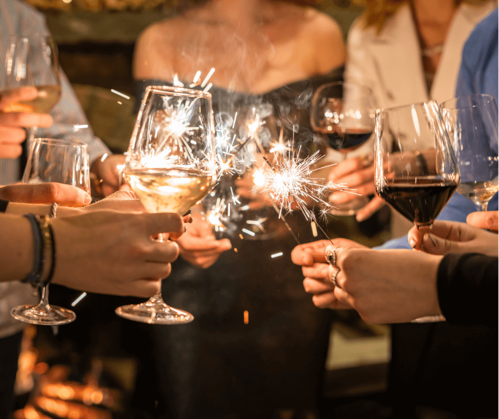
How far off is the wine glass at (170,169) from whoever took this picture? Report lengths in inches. 22.2
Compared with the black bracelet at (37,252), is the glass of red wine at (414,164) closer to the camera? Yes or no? no
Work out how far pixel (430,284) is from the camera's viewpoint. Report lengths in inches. 23.6
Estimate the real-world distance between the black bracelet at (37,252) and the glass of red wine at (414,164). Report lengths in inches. 14.5
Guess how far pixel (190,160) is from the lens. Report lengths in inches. 22.9
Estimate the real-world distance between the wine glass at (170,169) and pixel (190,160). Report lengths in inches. 1.0
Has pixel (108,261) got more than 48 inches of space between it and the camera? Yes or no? no
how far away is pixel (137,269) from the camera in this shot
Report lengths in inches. 21.6
